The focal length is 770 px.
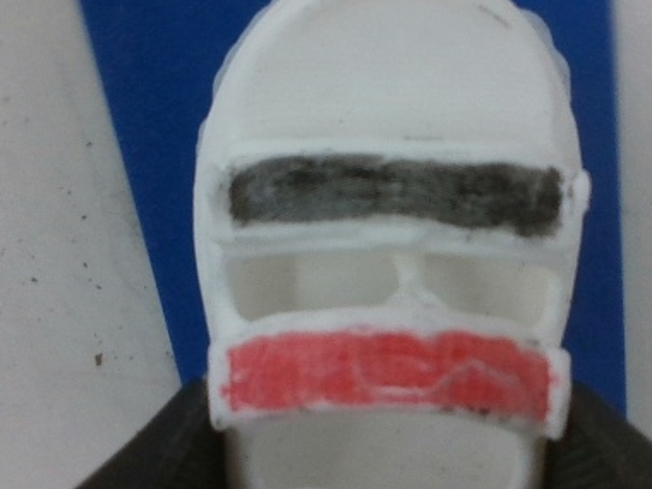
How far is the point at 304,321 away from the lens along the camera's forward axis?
0.093 m

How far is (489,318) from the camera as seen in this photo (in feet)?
0.309

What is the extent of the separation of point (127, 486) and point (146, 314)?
0.279 ft

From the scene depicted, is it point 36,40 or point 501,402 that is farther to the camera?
point 36,40

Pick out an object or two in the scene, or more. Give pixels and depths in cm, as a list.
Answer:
- mat (151, 35): 14.8 cm

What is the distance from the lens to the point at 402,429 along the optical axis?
0.091 m

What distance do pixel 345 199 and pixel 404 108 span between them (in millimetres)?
13

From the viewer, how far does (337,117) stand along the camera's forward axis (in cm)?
9.4

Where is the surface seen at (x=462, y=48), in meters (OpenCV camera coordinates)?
(0.017, -0.025, 0.097)

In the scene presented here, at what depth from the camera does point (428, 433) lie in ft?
0.301

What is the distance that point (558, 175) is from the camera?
95 millimetres

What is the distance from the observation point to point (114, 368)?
17.1 centimetres

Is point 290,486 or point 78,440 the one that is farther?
point 78,440

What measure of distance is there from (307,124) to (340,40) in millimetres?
12

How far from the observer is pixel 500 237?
94mm

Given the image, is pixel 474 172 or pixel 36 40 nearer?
pixel 474 172

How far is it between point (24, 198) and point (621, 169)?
124mm

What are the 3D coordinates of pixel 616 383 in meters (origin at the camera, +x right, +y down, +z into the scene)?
(0.068, 0.033, 0.182)
